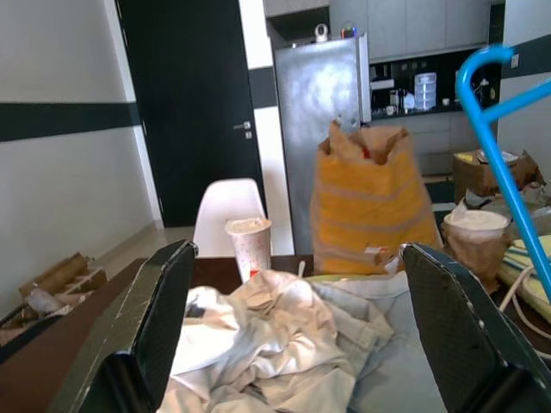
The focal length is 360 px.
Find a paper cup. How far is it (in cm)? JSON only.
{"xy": [250, 234], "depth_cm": 63.0}
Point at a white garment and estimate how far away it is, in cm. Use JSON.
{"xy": [259, 352], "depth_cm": 32.5}
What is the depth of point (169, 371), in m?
0.083
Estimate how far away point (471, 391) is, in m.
0.074
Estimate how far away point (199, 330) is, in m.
0.280
